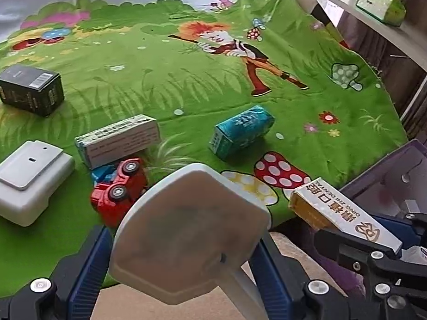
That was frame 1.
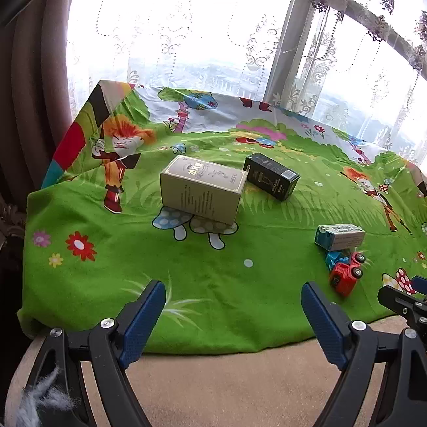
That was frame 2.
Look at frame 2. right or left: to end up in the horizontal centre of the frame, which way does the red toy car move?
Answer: left
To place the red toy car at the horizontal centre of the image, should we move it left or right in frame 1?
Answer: right
